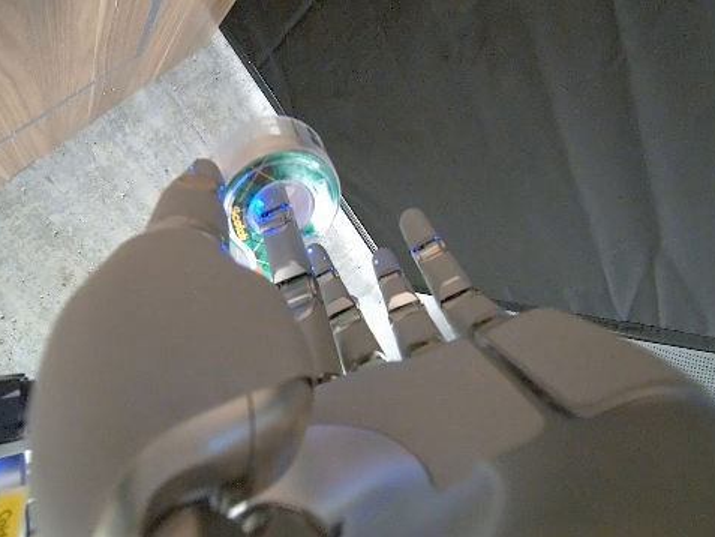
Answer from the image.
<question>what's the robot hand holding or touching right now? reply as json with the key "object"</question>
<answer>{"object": "roll of tape"}</answer>
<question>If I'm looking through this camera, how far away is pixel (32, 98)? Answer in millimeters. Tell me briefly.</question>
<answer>Looks like 364 mm.</answer>
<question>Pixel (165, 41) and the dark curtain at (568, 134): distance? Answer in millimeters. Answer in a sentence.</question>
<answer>My estimate is 665 mm.</answer>
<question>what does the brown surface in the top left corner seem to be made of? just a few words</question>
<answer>wood or wood-look panel</answer>
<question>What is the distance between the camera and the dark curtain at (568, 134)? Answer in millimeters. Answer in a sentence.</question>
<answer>I'd say 538 mm.</answer>
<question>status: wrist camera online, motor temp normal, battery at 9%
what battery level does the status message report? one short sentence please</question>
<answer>the battery is at 9%.</answer>
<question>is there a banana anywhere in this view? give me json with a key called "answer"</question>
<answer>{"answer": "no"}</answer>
